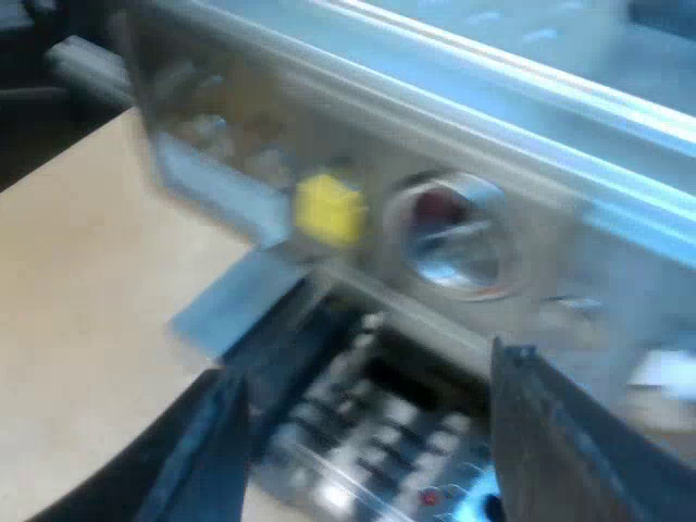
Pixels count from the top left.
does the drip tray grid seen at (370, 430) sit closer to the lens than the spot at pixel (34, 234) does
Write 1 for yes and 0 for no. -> 1
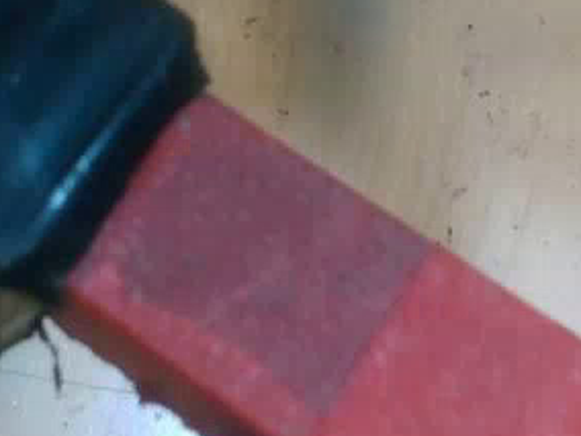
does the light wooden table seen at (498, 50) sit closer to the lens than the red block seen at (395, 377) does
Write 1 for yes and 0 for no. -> 0
